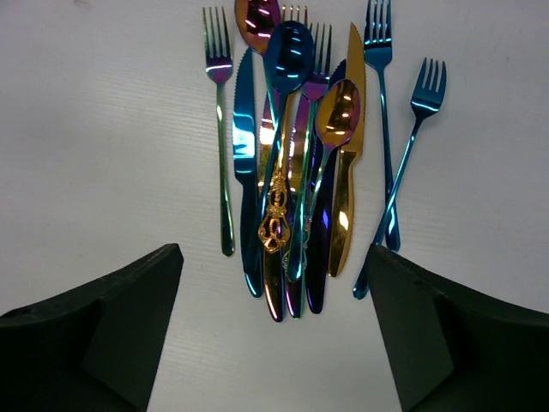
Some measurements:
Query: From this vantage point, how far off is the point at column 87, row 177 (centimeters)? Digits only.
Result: 30.1
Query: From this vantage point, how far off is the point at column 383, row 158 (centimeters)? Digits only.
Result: 28.1
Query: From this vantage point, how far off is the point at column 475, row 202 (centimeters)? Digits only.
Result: 27.4
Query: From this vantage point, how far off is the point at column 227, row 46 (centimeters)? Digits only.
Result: 29.5
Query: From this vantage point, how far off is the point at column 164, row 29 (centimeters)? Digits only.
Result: 30.3
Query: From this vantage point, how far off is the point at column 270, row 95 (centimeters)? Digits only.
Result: 28.7
